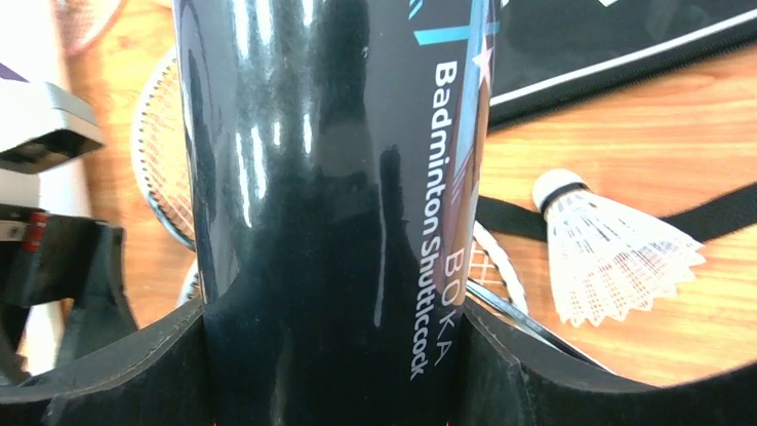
**Question:** Suppose the lens faces north horizontally: is the shuttlecock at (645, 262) more to the east or west of the image centre?
(A) east
(B) west
**Answer:** A

**Question:** If a crop box centered on the tube were slid until it was centered on the shuttlecock, would it slide left or right?
(A) right
(B) left
**Answer:** A

**Question:** With depth measured from the camera, does `depth(the shuttlecock) > depth(the tube)` hold?
(A) yes
(B) no
**Answer:** A

**Question:** If a second camera were placed far out along the first camera's view direction, facing back at it, which object would it see as more distant, the shuttlecock or the tube?
(A) the tube
(B) the shuttlecock
**Answer:** A

